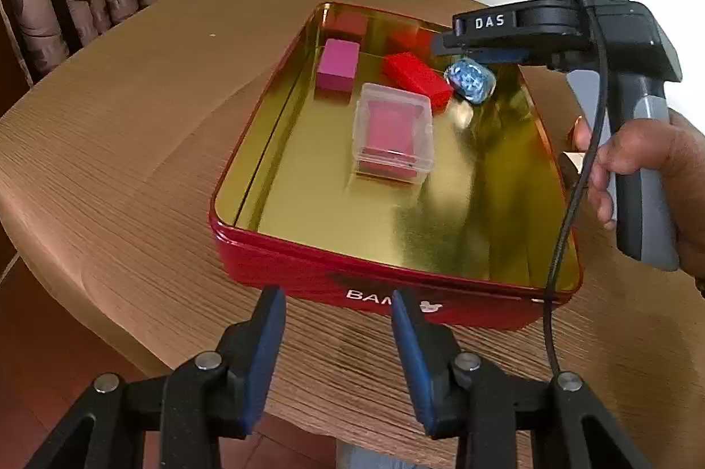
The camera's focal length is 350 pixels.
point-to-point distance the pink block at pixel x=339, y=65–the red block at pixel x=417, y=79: 6.5 cm.
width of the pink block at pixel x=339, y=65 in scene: 2.9 cm.
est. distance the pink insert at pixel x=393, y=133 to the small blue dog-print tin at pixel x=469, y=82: 10.5 cm.
